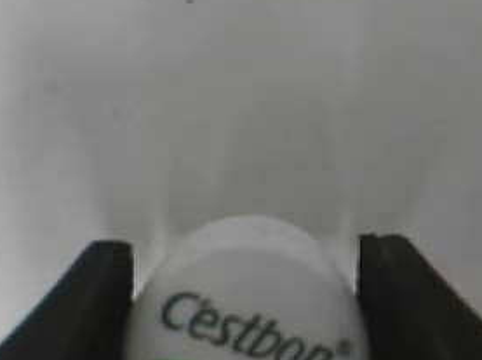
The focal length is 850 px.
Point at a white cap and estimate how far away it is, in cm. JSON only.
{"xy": [244, 352], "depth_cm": 10.8}
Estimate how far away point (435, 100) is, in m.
0.123
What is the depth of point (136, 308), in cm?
11.1
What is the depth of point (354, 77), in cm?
12.2
